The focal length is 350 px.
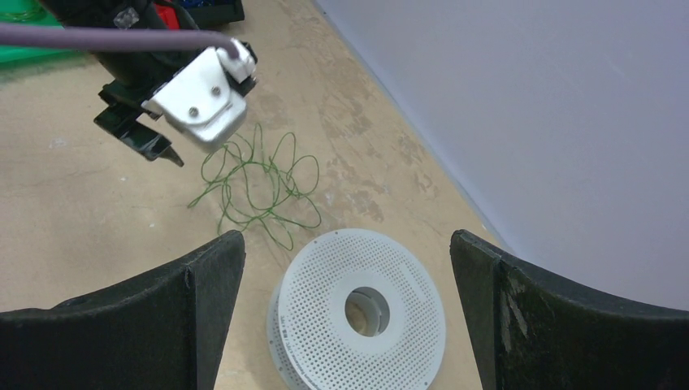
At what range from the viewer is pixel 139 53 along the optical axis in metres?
0.25

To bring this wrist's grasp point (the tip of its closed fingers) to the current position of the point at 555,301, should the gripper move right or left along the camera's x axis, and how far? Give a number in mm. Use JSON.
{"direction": "right", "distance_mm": 46}

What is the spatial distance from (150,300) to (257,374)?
13.43 inches

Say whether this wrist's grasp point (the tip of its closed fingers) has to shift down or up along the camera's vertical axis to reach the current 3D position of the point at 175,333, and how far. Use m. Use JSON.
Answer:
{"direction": "down", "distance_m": 0.019}

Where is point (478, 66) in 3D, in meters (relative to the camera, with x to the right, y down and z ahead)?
(0.211, -0.222, 0.580)

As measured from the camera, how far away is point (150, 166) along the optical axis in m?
0.44

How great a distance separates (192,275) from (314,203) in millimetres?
411

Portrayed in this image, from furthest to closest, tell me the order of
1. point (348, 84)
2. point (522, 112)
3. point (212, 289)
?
point (348, 84) → point (522, 112) → point (212, 289)

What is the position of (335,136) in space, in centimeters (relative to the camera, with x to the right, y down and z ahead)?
(-2.6, -10.9, 59.5)

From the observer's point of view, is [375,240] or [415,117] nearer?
[375,240]

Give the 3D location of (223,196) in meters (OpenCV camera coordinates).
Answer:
(-0.168, -0.006, 0.462)

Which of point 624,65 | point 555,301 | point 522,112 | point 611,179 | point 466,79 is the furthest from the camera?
point 466,79

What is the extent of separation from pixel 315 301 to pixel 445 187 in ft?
1.18

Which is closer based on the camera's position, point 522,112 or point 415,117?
point 522,112

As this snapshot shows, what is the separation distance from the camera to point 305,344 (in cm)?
34.5

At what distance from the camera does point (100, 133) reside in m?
0.44

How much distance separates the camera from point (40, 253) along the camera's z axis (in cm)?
35.4

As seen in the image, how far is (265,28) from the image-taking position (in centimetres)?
67.0

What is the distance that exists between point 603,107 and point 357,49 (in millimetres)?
477

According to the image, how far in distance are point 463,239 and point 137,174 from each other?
0.43 meters

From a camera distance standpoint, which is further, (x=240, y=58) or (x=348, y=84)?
(x=348, y=84)

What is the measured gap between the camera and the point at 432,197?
61.0cm

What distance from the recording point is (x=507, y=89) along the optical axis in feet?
1.83

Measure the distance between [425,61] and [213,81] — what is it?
51.8 cm

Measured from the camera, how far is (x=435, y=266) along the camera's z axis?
0.54m

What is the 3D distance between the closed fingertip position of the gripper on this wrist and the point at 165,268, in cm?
7.1

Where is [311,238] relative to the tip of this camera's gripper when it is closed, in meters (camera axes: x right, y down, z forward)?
(-0.052, 0.036, 0.331)
